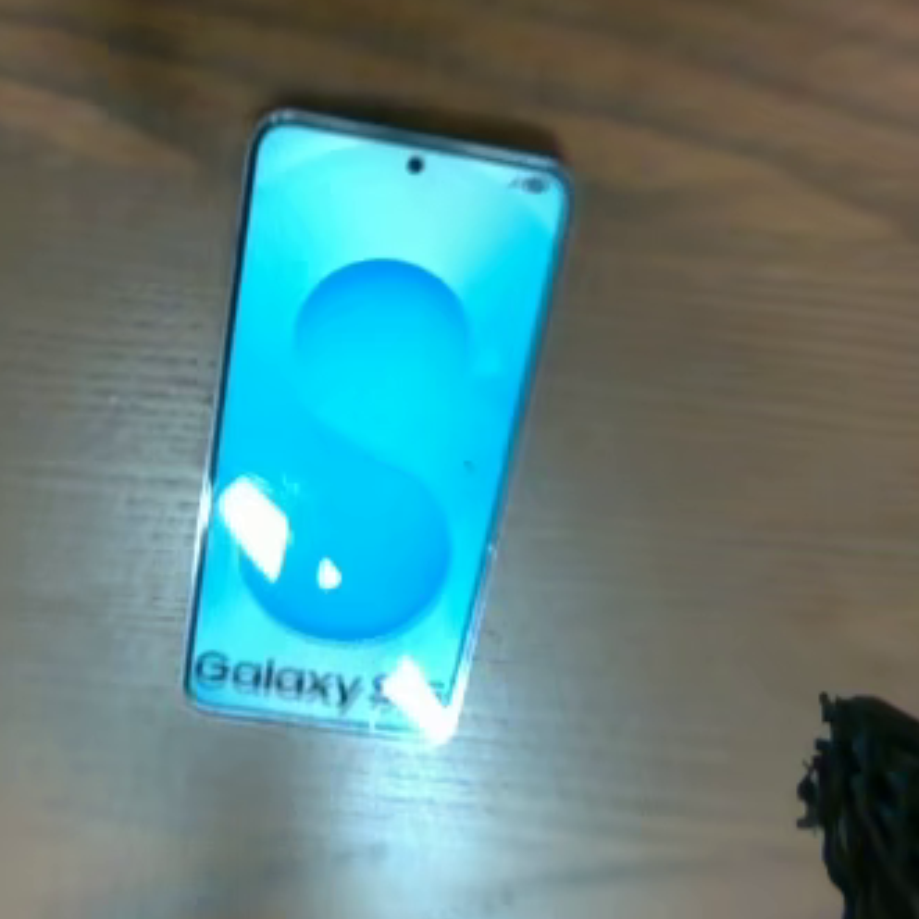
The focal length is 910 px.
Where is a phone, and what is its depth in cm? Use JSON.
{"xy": [403, 223], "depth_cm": 19.2}
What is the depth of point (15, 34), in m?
0.184
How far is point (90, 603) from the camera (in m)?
0.226
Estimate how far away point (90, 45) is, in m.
0.186
